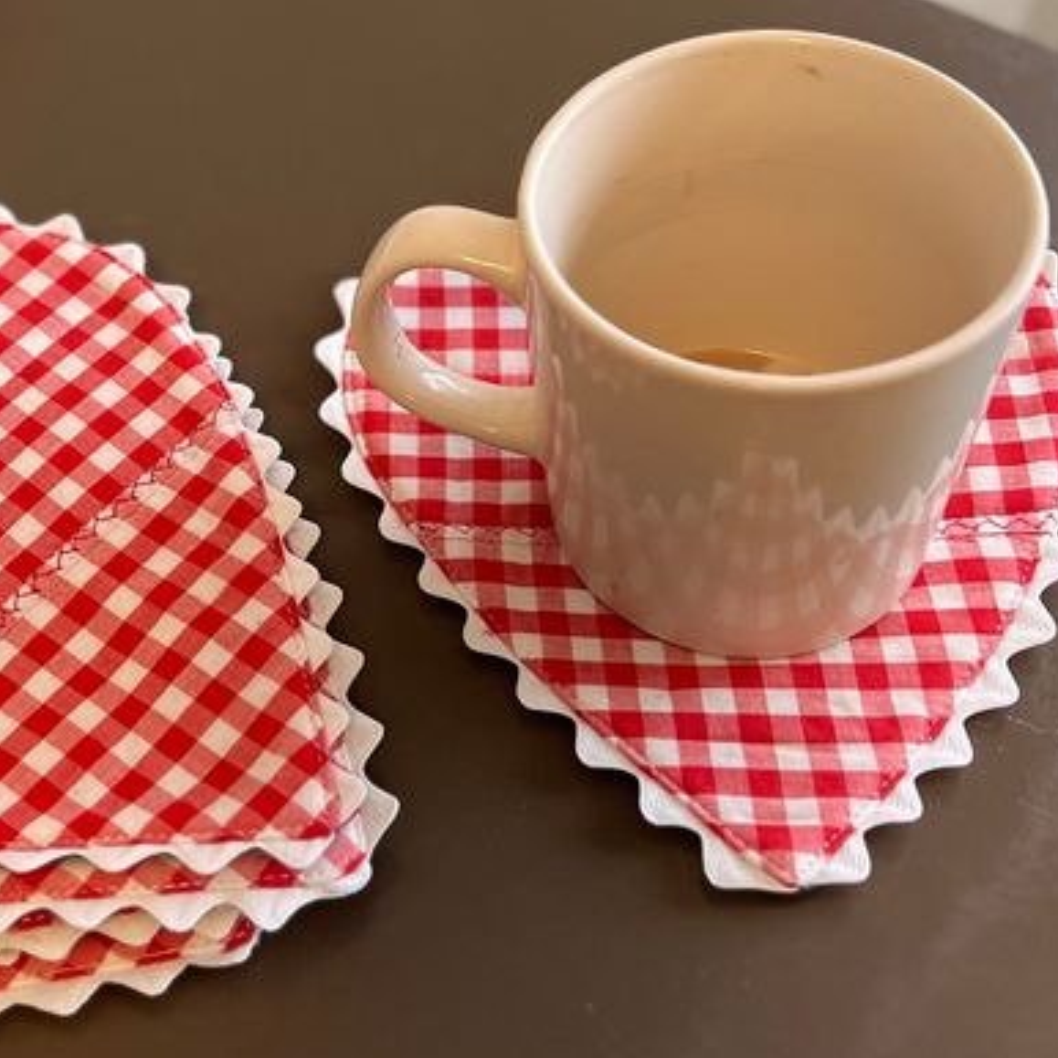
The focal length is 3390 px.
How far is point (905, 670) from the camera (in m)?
0.551
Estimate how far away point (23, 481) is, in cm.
58.4
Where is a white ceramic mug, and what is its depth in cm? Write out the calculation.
Location: (741, 327)
Endpoints: (571, 563), (927, 69)
Span in the image = √((927 − 571)² + (563 − 69)²) = 609 px
Physical span ≈ 9.8 cm
Depth = focal length × physical span / span in the image = 3390 × 9.8 / 609 = 54.6 cm
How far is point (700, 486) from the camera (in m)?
0.521
